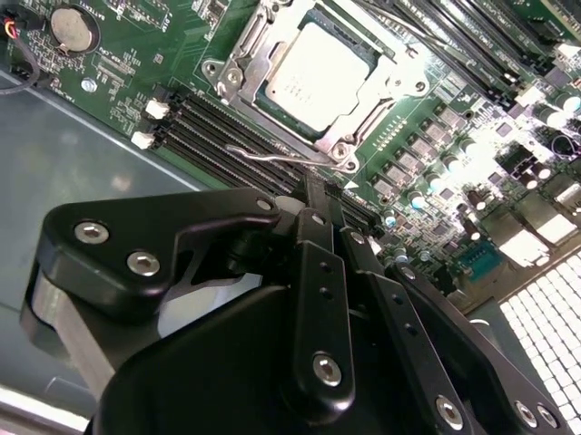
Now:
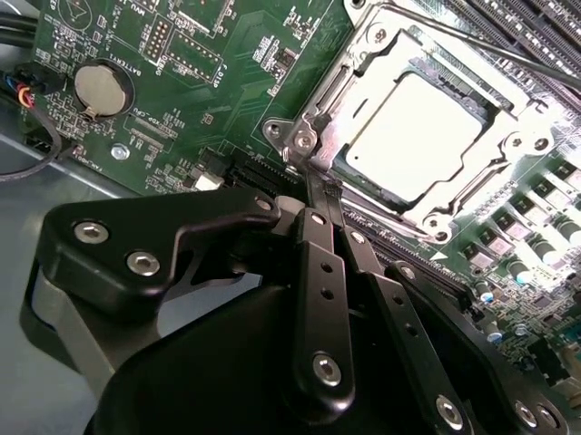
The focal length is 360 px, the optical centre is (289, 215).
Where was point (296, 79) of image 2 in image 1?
[226, 26]
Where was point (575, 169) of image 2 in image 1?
[445, 106]
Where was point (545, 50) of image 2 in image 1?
[413, 8]
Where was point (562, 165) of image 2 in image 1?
[439, 105]
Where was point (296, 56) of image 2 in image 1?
[225, 8]
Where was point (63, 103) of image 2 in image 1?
[42, 41]
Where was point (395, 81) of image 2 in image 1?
[298, 28]
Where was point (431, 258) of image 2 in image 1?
[345, 187]
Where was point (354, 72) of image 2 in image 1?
[267, 21]
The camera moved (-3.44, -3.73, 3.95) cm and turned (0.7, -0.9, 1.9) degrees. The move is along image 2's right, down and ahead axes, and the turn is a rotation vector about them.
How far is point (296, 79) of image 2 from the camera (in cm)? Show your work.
In image 1: (226, 26)
Lens distortion: small
Corrected for the turn = (226, 26) rotated by (-0.7, 0.9, -1.9) degrees = (226, 34)
Shift in x = 226 - 296 = -70 px
Pixels from centre = 226 - 289 = -63 px
Depth = (focal length * move right - pixels from centre * move ahead) / shift = (360 * (-3.44) - (-63) * 3.95) / (-70) = (-1238.4 - (-248.85)) / (-70) = -989.55 / (-70) = 14.1 cm
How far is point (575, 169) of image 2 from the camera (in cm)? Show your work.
In image 1: (445, 106)
Lens distortion: small
Corrected for the turn = (445, 106) rotated by (-0.7, 0.9, -1.9) degrees = (448, 105)
Shift in x = 448 - 575 = -127 px
Pixels from centre = 448 - 289 = 159 px
Depth = (focal length * move right - pixels from centre * move ahead) / shift = (360 * (-3.44) - 159 * 3.95) / (-127) = (-1238.4 - 628.05) / (-127) = -1866.45 / (-127) = 14.7 cm
